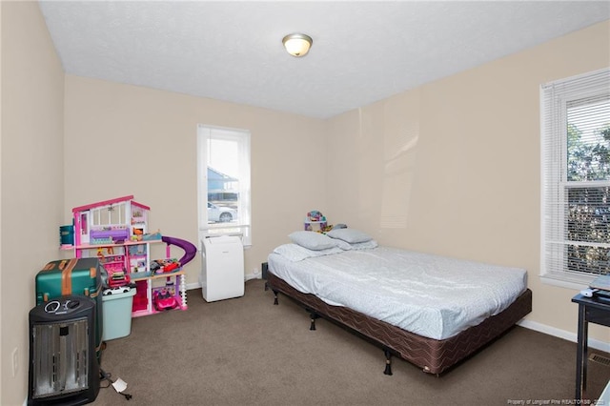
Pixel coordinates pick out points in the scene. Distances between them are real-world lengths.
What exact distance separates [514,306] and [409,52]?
2448mm

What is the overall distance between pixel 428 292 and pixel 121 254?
3.21 m

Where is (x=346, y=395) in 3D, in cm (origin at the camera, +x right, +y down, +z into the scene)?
(26, 123, 197)

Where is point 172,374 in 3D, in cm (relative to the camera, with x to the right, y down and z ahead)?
(-96, 124, 225)

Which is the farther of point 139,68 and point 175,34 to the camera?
point 139,68

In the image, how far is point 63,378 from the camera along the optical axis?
189 centimetres

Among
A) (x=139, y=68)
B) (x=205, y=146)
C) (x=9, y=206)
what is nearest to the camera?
(x=9, y=206)

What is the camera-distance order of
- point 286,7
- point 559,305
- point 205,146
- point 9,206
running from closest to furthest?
point 9,206 → point 286,7 → point 559,305 → point 205,146

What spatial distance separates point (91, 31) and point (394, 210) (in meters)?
3.71

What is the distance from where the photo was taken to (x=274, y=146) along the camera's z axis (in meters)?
4.90

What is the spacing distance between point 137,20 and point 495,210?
12.0 feet

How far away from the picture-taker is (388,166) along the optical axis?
4270 mm

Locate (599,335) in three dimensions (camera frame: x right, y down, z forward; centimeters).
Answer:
(240, 108, 252)

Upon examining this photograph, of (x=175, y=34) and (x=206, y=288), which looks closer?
(x=175, y=34)

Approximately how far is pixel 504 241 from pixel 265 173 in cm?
324

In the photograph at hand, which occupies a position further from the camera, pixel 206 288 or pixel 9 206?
pixel 206 288

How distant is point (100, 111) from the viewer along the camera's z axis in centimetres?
360

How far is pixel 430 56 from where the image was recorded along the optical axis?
304cm

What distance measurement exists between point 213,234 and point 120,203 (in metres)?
1.32

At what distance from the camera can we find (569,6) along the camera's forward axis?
2.28 metres

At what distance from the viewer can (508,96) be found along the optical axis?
10.0 feet

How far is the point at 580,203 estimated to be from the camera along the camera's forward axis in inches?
105

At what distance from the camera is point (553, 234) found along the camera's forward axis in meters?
2.80
